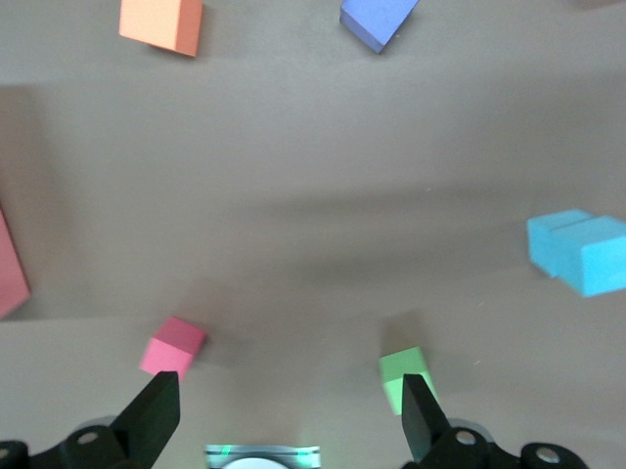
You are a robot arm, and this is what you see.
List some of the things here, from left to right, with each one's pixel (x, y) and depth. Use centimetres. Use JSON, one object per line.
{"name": "pink cube", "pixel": [14, 286], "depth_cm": 54.1}
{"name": "orange block", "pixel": [171, 24], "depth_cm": 39.1}
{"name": "pink cube", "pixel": [174, 347], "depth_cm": 52.3}
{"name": "green cube", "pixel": [393, 367], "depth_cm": 54.7}
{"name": "light blue cube", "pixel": [542, 250], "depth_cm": 47.8}
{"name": "light blue cube", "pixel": [591, 253], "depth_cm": 39.2}

